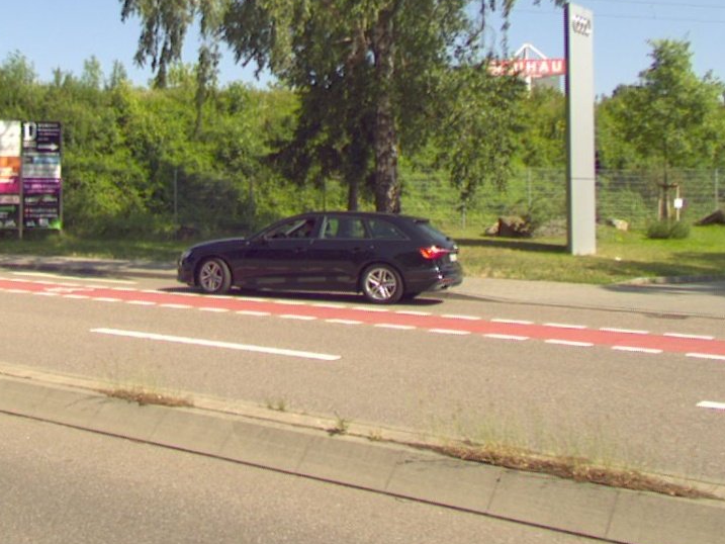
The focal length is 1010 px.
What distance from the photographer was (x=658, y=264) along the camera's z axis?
2467cm

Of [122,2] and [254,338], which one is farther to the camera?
[122,2]

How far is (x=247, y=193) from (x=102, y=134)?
6.17m

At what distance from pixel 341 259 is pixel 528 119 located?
441 inches

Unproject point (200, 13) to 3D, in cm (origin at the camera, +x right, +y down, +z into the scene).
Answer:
(-344, -541, 2126)

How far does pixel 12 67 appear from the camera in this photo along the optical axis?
129 feet

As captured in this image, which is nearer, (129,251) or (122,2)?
(122,2)

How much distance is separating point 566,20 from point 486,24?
189 cm

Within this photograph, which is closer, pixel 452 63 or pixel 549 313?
pixel 549 313

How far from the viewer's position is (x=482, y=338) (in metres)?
11.9

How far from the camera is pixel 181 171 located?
3869 cm

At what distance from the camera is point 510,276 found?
2053 cm

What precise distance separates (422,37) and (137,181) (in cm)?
1561

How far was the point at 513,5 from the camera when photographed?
29.3 metres

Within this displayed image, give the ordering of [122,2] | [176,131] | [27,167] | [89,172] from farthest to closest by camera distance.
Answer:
[176,131]
[89,172]
[27,167]
[122,2]

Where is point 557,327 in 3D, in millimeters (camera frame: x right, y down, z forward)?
(2373, 644, 13666)

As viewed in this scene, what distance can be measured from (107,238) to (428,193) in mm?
14690

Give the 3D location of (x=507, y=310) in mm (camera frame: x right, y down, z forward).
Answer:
(2077, 542, 16053)

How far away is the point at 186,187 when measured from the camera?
38055 mm

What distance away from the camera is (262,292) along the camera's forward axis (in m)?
16.4

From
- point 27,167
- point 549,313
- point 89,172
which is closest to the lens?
point 549,313

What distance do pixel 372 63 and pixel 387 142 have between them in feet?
6.63

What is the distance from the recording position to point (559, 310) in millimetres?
16405
